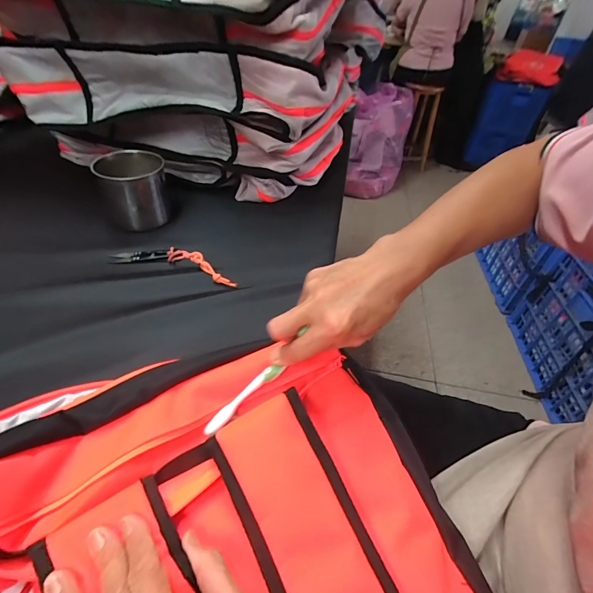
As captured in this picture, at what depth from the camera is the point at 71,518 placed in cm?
24.5

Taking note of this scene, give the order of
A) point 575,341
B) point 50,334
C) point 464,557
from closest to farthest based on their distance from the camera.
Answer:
point 464,557 → point 50,334 → point 575,341

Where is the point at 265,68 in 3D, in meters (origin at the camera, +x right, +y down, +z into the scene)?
(-0.043, -0.312, 0.463)

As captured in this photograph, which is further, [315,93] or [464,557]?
[315,93]

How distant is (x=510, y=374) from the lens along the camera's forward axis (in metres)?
1.357

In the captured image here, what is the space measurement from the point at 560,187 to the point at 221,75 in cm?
45.3

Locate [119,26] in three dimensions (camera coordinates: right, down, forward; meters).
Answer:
(-0.263, -0.400, 0.501)

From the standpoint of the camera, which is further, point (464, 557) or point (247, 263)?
point (247, 263)

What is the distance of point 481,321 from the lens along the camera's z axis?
1.520 metres

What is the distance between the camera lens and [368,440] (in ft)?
1.006

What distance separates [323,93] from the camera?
0.505m

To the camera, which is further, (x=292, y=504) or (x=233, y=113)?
(x=233, y=113)

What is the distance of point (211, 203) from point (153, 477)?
0.475 metres

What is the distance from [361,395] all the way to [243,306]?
19.9cm

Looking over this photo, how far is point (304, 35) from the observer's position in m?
0.472

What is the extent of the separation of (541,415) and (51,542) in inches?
57.42

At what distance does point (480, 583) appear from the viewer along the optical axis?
0.261m

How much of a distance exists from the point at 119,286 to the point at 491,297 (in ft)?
5.235

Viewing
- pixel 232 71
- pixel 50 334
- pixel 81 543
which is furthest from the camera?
pixel 232 71

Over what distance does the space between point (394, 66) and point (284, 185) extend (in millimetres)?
2380

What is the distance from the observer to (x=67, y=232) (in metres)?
0.541

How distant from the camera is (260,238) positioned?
561 mm

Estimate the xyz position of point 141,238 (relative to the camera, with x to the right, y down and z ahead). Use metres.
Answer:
(-0.247, -0.093, 0.538)
